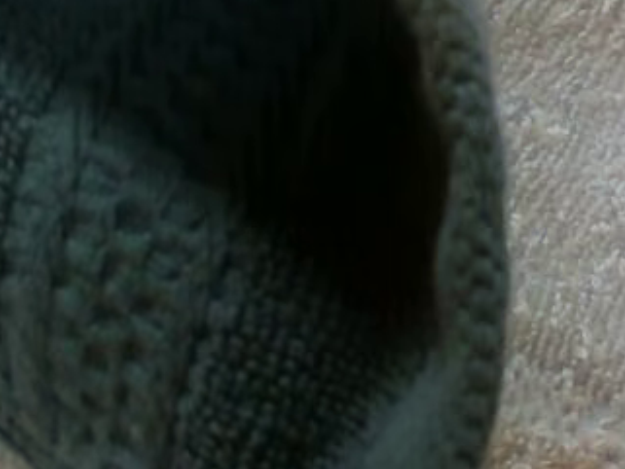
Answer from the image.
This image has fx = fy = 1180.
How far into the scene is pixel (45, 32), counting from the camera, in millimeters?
Approximately 171 mm.
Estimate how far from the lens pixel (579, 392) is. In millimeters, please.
Somewhere near 211 mm.
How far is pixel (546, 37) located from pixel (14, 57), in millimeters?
Just about 92 mm.
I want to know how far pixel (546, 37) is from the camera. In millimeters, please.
About 209 mm from the camera.
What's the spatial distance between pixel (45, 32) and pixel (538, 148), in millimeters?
87 mm or so.
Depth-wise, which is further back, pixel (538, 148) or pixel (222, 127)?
Pixel (538, 148) is further.
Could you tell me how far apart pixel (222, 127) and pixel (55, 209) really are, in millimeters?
Somewhere around 26 mm.
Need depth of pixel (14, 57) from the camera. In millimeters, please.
Pixel (14, 57) sits about 170 mm away.
